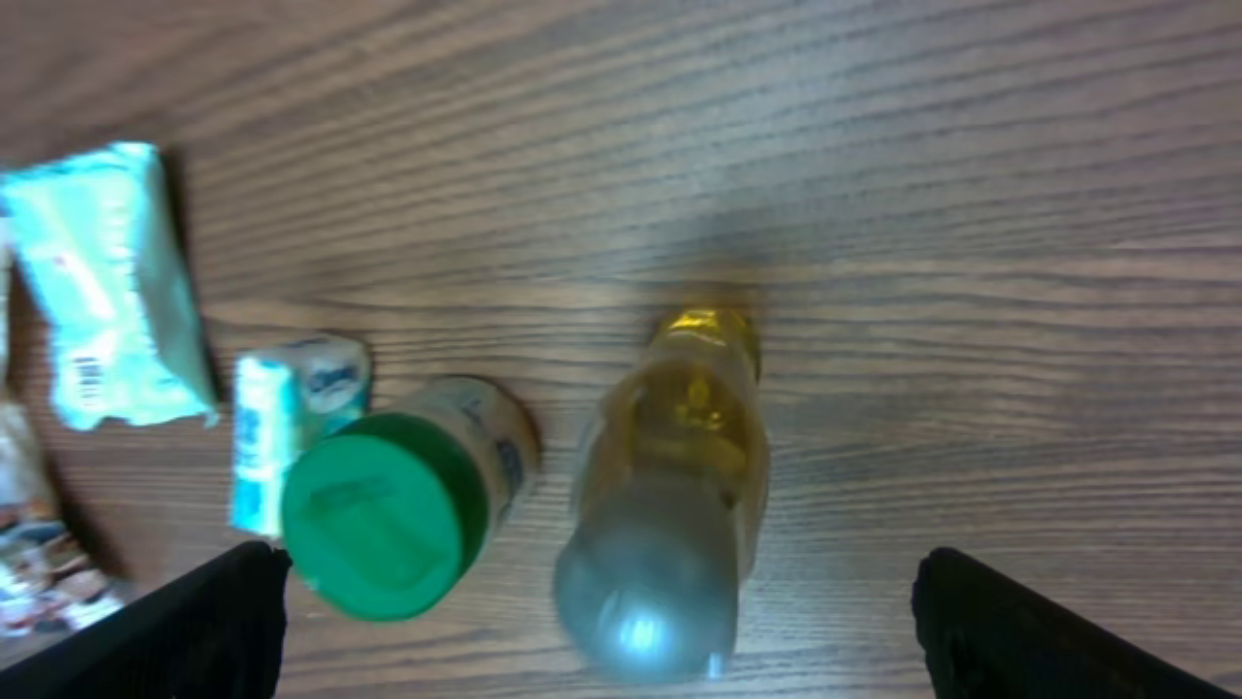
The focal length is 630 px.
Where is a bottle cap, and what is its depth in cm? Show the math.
Location: (385, 496)
Edges: (311, 587), (456, 443)
Apparent size = sqrt((456 - 311)^2 + (587 - 443)^2) = 204 px
Real size ≈ 6.9 cm
Depth = focal length * real size / apparent size = 630 * 6.9 / 204 = 21.3 cm
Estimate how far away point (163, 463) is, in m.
0.32
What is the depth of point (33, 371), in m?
0.32
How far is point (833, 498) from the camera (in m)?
0.26
